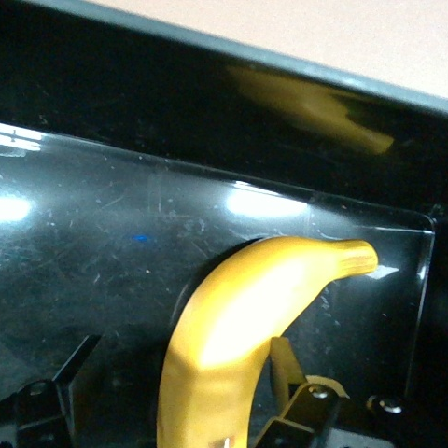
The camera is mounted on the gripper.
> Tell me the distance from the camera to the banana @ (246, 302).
0.141 metres
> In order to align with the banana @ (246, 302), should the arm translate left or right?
right
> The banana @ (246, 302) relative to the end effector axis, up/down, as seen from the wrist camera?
0.035 metres up
